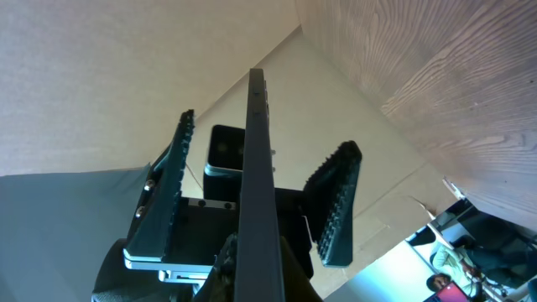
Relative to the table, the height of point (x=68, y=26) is 38.0 cm.
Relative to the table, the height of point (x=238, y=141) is 27.0 cm.
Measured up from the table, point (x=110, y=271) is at 40.3 cm.
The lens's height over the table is 22.1 cm.
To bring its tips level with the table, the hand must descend 25.8 cm.
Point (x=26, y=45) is 44.0 cm above the table.
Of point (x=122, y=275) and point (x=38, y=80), point (x=122, y=275) is lower.
